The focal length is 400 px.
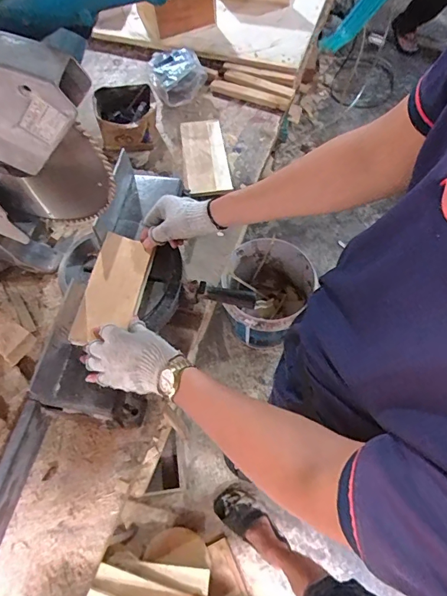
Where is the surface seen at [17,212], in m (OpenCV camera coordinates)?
(-0.302, -0.126, 0.568)

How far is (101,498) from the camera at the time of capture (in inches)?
23.51

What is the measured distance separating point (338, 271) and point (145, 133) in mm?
556

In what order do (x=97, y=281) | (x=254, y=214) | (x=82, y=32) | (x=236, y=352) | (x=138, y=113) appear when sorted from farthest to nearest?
(x=236, y=352)
(x=138, y=113)
(x=97, y=281)
(x=254, y=214)
(x=82, y=32)

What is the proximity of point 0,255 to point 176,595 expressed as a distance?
3.166 feet

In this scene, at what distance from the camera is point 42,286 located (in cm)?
68.0

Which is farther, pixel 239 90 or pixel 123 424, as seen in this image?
pixel 239 90

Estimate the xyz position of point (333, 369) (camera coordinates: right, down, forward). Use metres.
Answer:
(0.109, 0.070, 0.404)

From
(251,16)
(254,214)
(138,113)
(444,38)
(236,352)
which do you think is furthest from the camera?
(444,38)

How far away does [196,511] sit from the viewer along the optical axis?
1.253 m

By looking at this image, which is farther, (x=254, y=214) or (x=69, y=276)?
(x=69, y=276)

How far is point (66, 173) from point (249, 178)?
436 mm

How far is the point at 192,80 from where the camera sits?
2.861 feet

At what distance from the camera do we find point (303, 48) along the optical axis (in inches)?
35.95

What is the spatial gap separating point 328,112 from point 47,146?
1.712 m

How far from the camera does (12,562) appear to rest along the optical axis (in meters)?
0.563

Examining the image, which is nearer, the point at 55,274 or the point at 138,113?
the point at 55,274

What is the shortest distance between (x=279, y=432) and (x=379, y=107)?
73.79 inches

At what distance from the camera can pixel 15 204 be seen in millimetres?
555

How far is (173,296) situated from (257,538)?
84.0 centimetres

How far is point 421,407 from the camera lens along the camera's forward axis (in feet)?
0.880

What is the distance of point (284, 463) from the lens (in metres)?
0.360

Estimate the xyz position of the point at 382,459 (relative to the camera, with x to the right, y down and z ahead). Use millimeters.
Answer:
(108, 109, 280)
